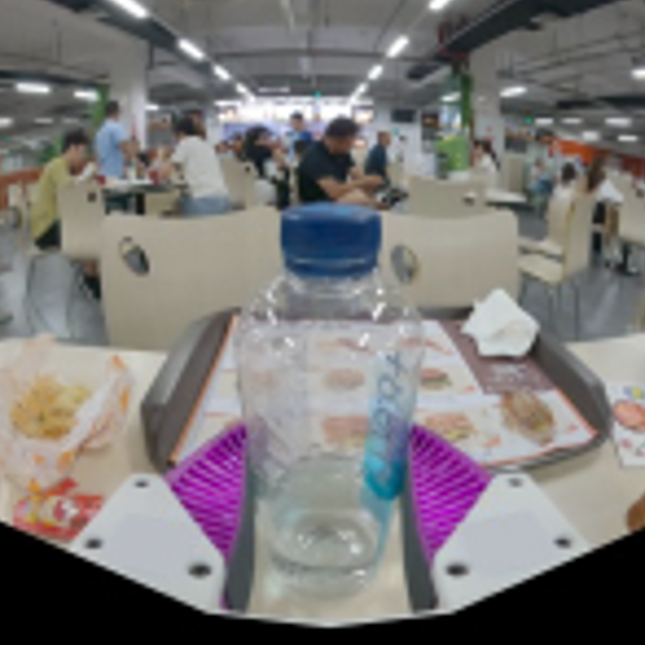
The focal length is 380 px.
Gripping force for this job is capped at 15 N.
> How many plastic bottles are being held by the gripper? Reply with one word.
One
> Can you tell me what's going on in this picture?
A gripper with purple fingers is around a clear, blue-capped bottle at a table with a paper-lined tray, in a busy dining hall with people seated in the background.
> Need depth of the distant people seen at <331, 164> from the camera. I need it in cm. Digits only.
234.8
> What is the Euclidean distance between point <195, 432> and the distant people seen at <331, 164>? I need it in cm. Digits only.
232.7
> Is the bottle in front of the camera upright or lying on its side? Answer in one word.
Upright
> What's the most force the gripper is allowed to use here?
The gripper may use at most 15 N of force.
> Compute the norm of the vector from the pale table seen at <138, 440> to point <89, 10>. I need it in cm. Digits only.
524.3
